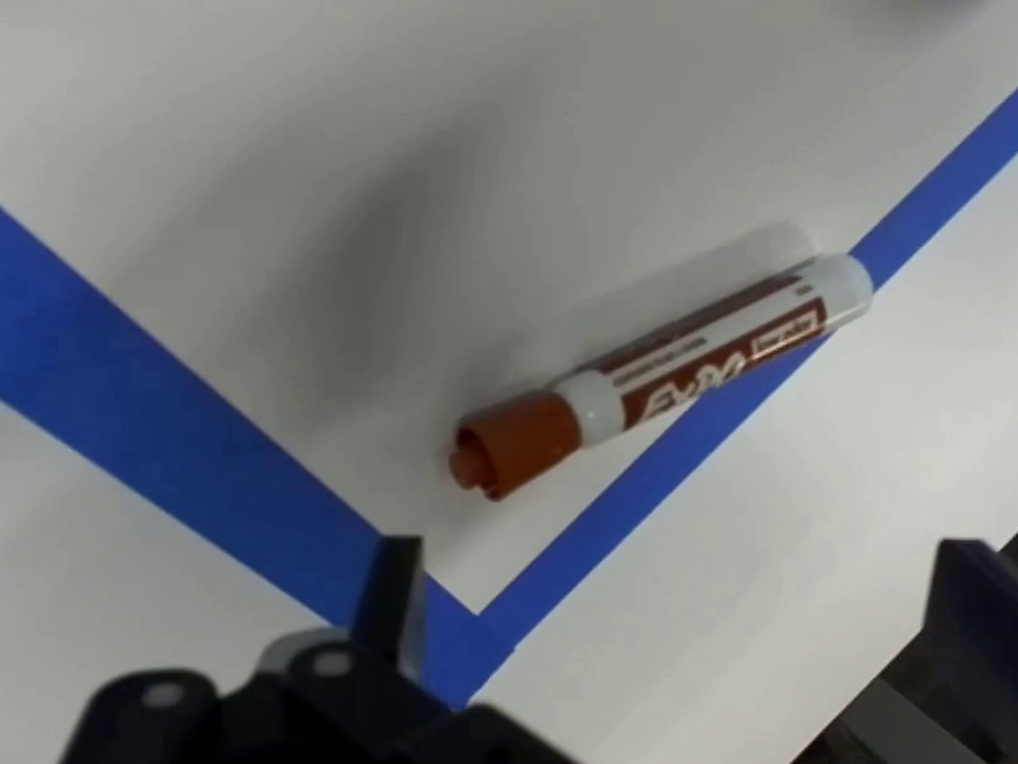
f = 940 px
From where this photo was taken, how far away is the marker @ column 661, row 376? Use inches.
9 in
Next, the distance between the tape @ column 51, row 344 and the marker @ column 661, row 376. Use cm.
13 cm
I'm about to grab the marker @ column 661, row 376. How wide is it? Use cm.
2 cm
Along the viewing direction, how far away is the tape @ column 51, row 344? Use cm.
15 cm
